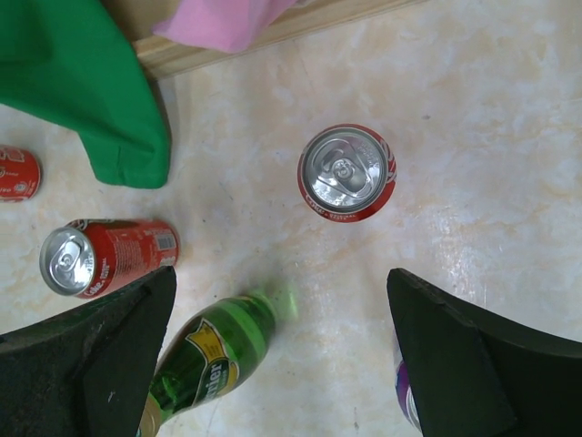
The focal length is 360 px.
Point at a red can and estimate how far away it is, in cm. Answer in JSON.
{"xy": [19, 164], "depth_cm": 38.9}
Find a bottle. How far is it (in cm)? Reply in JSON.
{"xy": [219, 348], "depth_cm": 25.1}
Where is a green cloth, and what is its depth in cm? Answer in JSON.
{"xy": [71, 73], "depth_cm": 31.8}
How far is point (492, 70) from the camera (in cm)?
30.4
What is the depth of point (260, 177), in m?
0.355
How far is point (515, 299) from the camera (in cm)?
30.2
